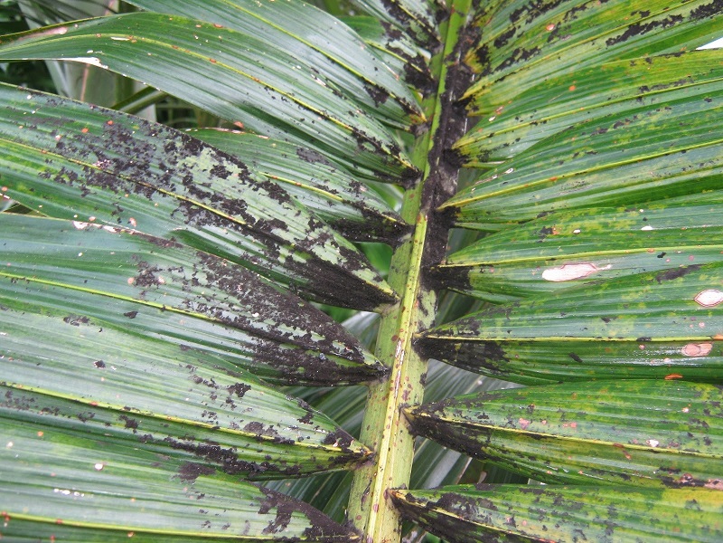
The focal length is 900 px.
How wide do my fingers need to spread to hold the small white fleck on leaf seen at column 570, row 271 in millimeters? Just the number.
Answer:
8
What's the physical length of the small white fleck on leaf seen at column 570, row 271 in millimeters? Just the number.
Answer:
34
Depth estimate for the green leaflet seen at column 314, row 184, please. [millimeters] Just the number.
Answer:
500
